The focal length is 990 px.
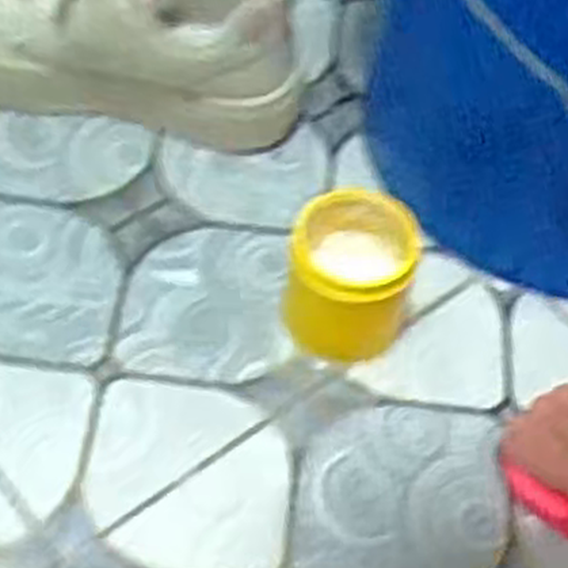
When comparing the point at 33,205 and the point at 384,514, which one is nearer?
the point at 384,514

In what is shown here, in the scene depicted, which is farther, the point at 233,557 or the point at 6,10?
the point at 6,10

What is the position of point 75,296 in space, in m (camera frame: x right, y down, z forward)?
(-0.115, 0.007, 0.544)

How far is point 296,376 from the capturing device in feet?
1.72

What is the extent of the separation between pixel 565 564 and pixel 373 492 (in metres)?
0.10

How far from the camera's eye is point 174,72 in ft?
1.88

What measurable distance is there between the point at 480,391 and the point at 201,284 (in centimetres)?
16.5

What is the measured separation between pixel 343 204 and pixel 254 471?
0.14 metres

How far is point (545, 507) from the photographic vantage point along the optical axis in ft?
1.56

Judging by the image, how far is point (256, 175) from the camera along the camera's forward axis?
612 millimetres

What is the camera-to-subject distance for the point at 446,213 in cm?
56.4

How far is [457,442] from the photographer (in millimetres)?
509

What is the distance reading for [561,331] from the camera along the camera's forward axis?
558mm

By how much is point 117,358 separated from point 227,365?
0.192 feet

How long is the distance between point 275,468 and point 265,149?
21.5cm

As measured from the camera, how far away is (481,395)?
525 mm

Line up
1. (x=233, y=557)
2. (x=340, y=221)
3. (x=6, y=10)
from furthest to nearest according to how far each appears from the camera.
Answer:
1. (x=6, y=10)
2. (x=340, y=221)
3. (x=233, y=557)

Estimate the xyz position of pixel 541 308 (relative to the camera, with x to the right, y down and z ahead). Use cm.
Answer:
(14.8, 1.4, 56.9)

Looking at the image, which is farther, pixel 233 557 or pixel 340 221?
pixel 340 221

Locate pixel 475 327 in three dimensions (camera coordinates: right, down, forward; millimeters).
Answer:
(106, 24, 549)

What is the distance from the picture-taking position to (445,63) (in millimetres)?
498

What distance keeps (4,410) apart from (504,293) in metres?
0.28

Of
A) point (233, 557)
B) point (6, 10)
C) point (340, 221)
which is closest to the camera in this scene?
point (233, 557)
